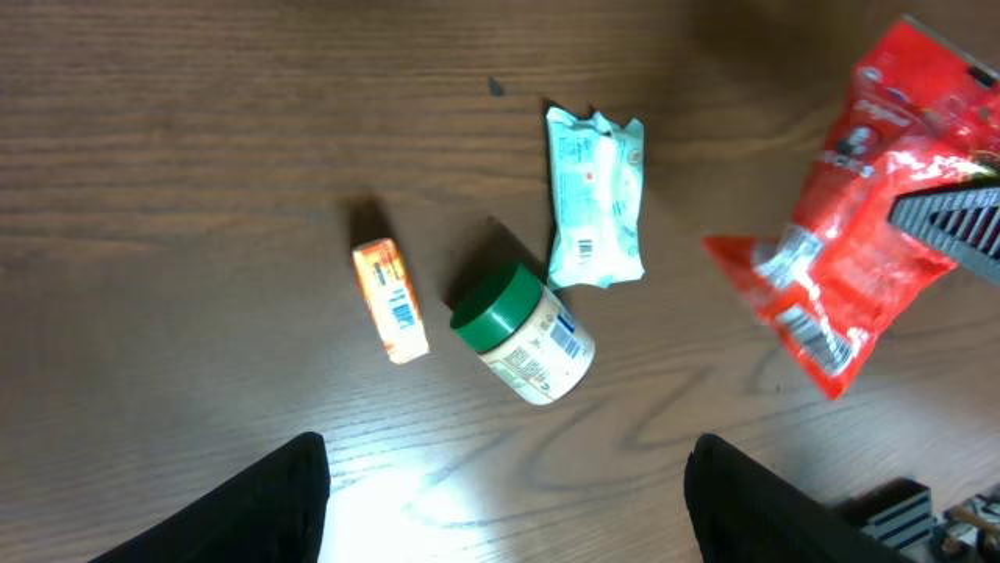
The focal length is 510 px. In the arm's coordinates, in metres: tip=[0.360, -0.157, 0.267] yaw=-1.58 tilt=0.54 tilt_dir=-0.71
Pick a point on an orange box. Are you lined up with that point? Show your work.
Orange box: pixel (386, 288)
Going straight down, the gripper lands at: (359, 309)
Gap right in the picture ≈ 0.011 m
Gap up in the picture ≈ 0.018 m
Picture right, in the arm's axes = (cos(yaw), sin(yaw)) = (cos(-1.58), sin(-1.58)) = (-0.009, -1.000)
Picture up, in the arm's axes = (-sin(yaw), cos(yaw)) = (1.000, -0.009)
Move = gap right × picture right + gap up × picture up = 0.011 × (-0.009, -1.000) + 0.018 × (1.000, -0.009) = (0.018, -0.011) m
Goal = tip + move = (0.360, -0.157) + (0.018, -0.011) = (0.378, -0.168) m
Distance to move = √(0.018² + (-0.011)²) = 0.021 m
Lined up (within 0.02 m)? 0.021 ≥ 0.02, so no
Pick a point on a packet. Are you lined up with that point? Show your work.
Packet: pixel (596, 149)
Going straight down, the gripper lands at: (359, 309)
Gap right in the picture ≈ 0.166 m
Gap up in the picture ≈ 0.119 m
Picture right, in the arm's axes = (cos(yaw), sin(yaw)) = (cos(-1.58), sin(-1.58)) = (-0.009, -1.000)
Picture up, in the arm's axes = (-sin(yaw), cos(yaw)) = (1.000, -0.009)
Move = gap right × picture right + gap up × picture up = 0.166 × (-0.009, -1.000) + 0.119 × (1.000, -0.009) = (0.118, -0.167) m
Goal = tip + move = (0.360, -0.157) + (0.118, -0.167) = (0.478, -0.324) m
Distance to move = √(0.118² + (-0.167)²) = 0.204 m
Lined up (within 0.02 m)? 0.204 ≥ 0.02, so no
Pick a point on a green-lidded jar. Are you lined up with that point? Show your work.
Green-lidded jar: pixel (516, 326)
Going straight down, the gripper lands at: (359, 309)
Gap right in the picture ≈ 0.089 m
Gap up in the picture ≈ -0.005 m
Picture right, in the arm's axes = (cos(yaw), sin(yaw)) = (cos(-1.58), sin(-1.58)) = (-0.009, -1.000)
Picture up, in the arm's axes = (-sin(yaw), cos(yaw)) = (1.000, -0.009)
Move = gap right × picture right + gap up × picture up = 0.089 × (-0.009, -1.000) + (-0.005) × (1.000, -0.009) = (-0.006, -0.089) m
Goal = tip + move = (0.360, -0.157) + (-0.006, -0.089) = (0.354, -0.246) m
Distance to move = √((-0.006)² + (-0.089)²) = 0.089 m
Lined up (within 0.02 m)? 0.089 ≥ 0.02, so no
